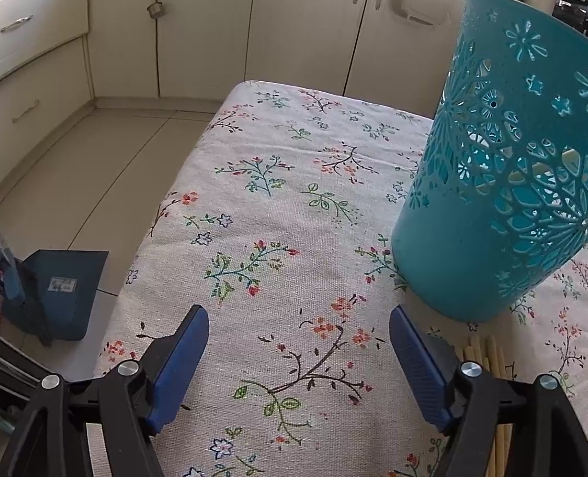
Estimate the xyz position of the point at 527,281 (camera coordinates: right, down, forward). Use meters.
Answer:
(0.117, 0.022, 0.113)

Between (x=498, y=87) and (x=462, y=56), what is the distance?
2.8 centimetres

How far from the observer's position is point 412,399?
120 millimetres

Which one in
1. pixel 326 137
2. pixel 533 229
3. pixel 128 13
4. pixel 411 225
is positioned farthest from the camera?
pixel 128 13

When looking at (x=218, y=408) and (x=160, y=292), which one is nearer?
(x=218, y=408)

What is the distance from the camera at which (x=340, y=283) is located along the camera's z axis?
15.8 centimetres

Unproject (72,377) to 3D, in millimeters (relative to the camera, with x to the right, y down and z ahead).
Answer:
(-442, 280, 414)

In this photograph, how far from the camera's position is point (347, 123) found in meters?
0.285

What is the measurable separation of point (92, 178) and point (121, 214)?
236 mm

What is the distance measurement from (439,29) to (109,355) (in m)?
1.124

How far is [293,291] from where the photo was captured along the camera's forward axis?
0.152 m

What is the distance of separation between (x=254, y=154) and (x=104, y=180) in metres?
0.808

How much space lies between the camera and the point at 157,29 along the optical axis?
0.796 metres

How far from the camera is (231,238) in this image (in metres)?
0.168

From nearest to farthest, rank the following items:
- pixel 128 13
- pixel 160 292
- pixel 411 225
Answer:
pixel 160 292 → pixel 411 225 → pixel 128 13

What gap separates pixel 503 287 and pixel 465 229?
0.040m

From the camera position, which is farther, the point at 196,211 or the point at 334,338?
the point at 196,211

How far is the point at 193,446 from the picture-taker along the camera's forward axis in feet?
0.302

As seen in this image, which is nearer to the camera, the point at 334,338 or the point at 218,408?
the point at 218,408

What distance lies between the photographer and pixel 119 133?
95.0 centimetres

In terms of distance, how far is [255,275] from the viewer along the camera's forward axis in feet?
0.508

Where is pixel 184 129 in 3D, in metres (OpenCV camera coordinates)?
(-0.414, -0.408, 1.004)

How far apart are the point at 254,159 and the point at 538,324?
9.99 inches
